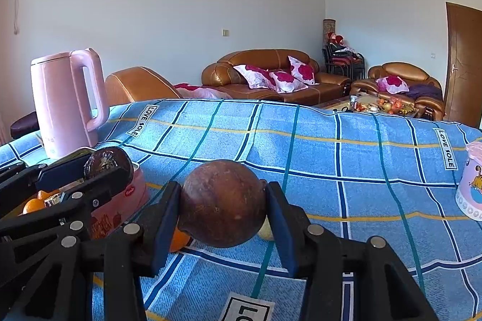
Before I do anything, I need to know how wide the brown fruit is.
=> 0.043 meters
